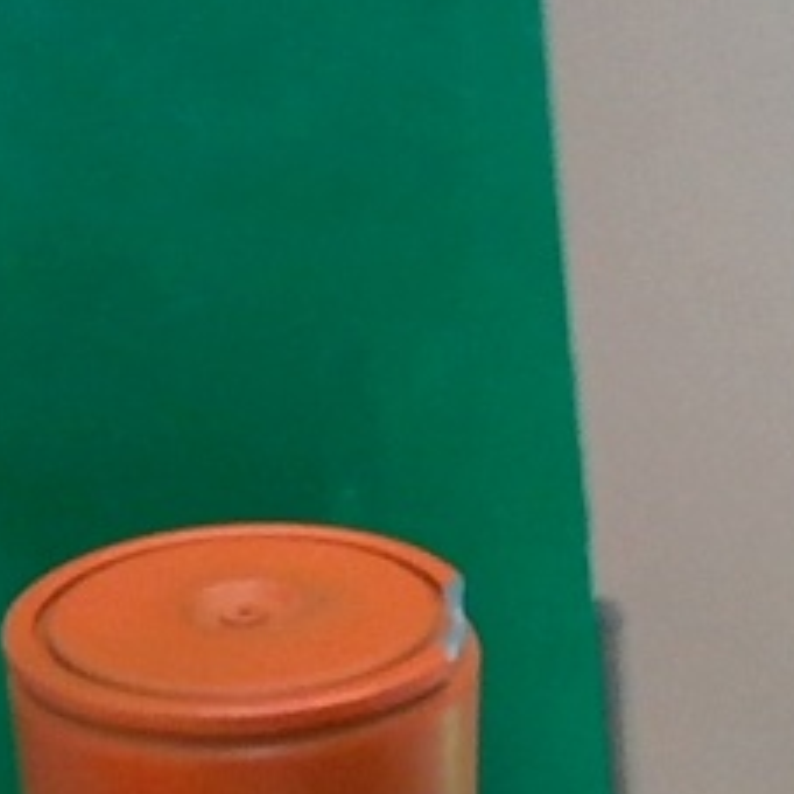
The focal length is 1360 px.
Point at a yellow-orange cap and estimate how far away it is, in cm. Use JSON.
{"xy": [208, 627], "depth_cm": 13.2}
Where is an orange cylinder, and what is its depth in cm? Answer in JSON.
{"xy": [246, 697], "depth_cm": 11.7}
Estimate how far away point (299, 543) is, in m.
0.152
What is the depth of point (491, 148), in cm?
22.4
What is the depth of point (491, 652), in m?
0.228
